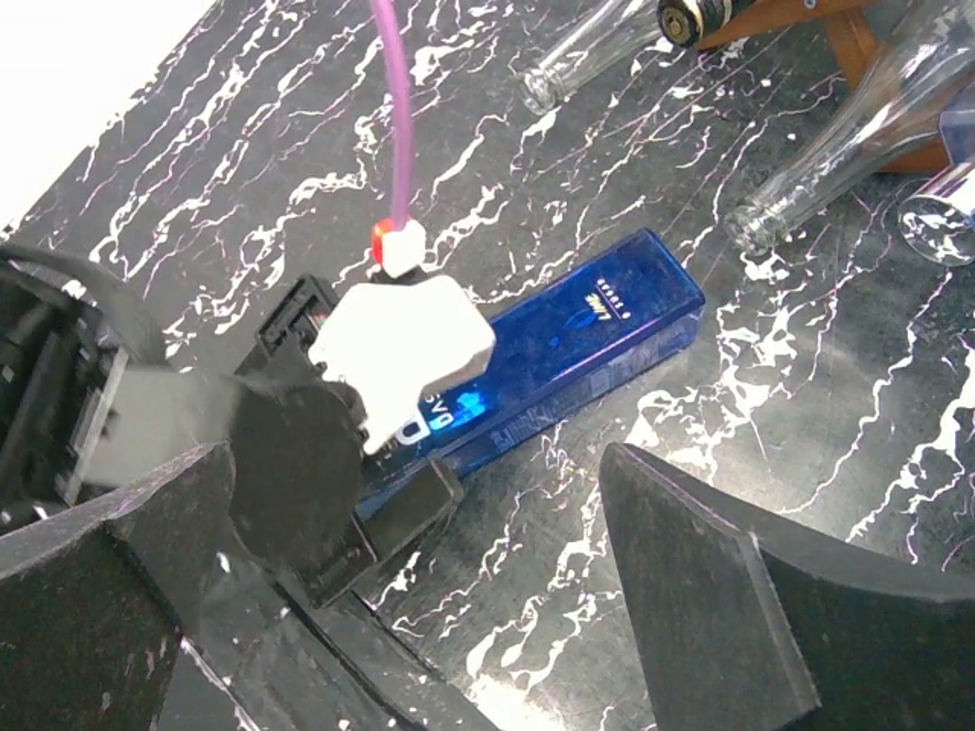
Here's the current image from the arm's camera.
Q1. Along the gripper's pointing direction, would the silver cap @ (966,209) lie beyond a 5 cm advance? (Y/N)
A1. Y

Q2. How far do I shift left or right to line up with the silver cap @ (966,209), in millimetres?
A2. The lateral offset of the silver cap @ (966,209) from the gripper fingertips is 205 mm right.

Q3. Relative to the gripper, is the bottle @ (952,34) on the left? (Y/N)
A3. N

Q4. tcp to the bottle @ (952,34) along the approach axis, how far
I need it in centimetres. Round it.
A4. The remaining forward travel before the fingers are even with the bottle @ (952,34) is 26 cm.

